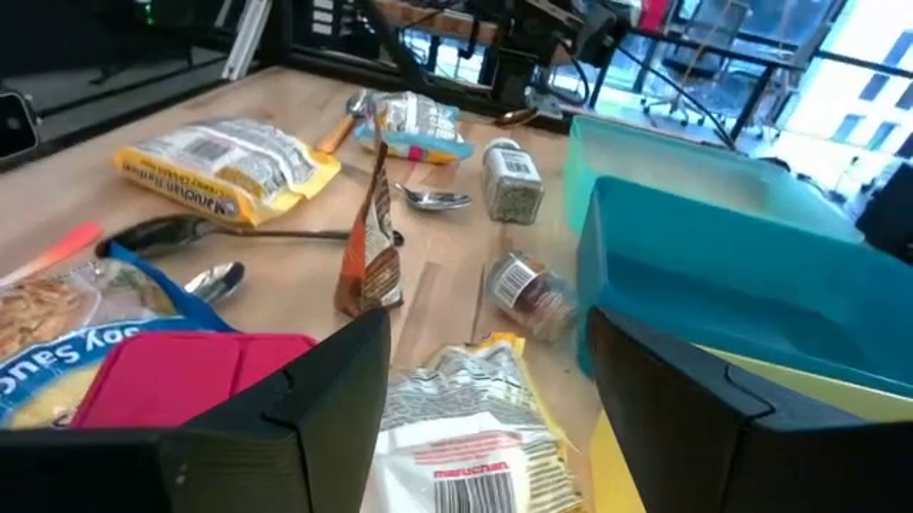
**Question:** How far forward is the teal bin at [781, 294], measured from the fingertips along where the gripper points, in centimetres?
**Answer:** 27.8 centimetres

**Question:** How should I move, left or right, to get my gripper in line with the teal bin at [781, 294]?
**Answer:** Right

**Question:** Do I correct left or right to get aligned with the spoon at [214, 284]?
**Answer:** Left

**Question:** Could you estimate how far the orange taco packet at [368, 289] is from the fingertips of the gripper, in centimetres?
**Answer:** 17.4 centimetres

**Question:** How far forward is the spoon at [214, 284], measured from the fingertips along where the gripper points, in centimetres?
**Answer:** 15.3 centimetres

